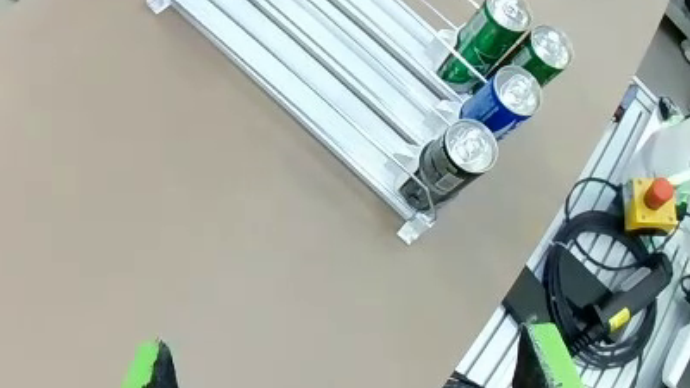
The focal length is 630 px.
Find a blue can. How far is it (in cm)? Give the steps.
Pixel: (509, 97)
Endpoints: (485, 84), (521, 121)
Size in the image = √((521 − 485)² + (121 − 84)²) = 52 px
True size ≈ 4.7 cm
Distance = focal length × true size / size in the image = 630 × 4.7 / 52 = 56.9 cm
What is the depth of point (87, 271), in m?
0.543
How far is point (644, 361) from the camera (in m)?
0.809
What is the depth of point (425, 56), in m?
0.705
